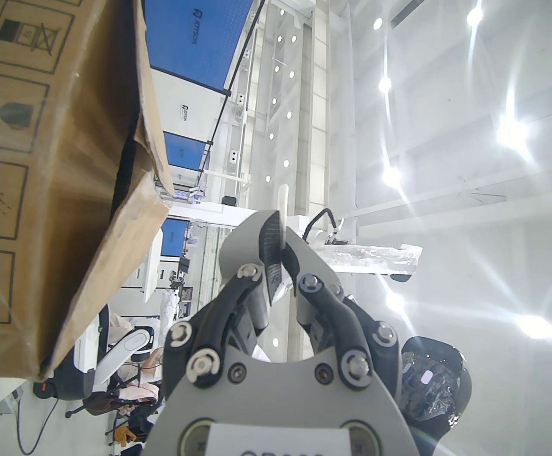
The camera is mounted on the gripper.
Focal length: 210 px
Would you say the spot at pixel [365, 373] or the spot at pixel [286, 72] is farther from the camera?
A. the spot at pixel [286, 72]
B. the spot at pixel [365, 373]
A. the spot at pixel [286, 72]
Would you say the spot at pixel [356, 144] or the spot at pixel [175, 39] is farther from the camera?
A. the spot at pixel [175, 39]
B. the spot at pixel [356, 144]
B. the spot at pixel [356, 144]
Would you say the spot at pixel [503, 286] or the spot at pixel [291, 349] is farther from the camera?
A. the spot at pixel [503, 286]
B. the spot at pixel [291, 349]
B. the spot at pixel [291, 349]
